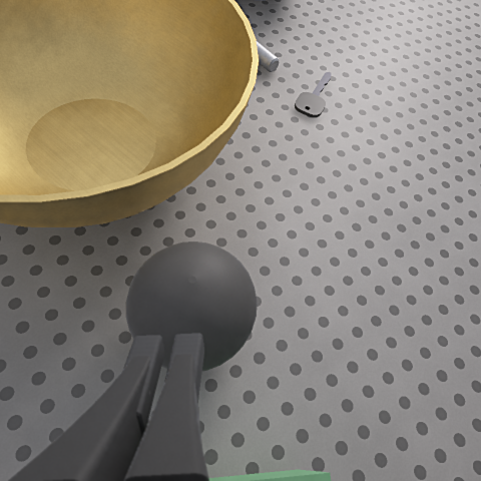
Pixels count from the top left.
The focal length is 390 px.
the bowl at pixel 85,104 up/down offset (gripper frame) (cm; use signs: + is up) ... 3.9
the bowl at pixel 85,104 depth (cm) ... 26.0
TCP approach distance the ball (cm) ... 3.4
